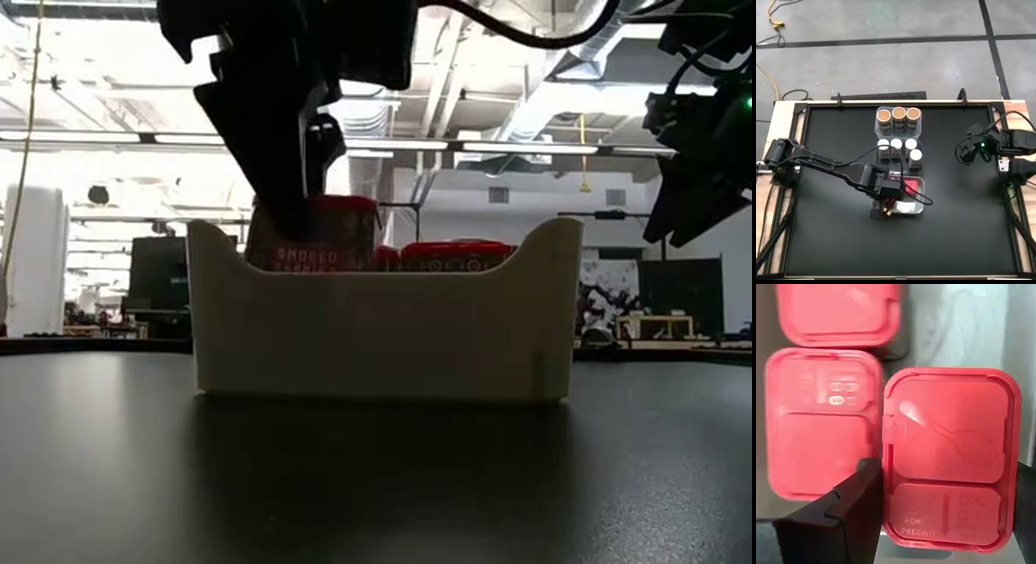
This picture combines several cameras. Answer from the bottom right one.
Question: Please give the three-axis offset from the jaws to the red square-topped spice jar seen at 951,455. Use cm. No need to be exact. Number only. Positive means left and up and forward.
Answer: (0, 2, -2)

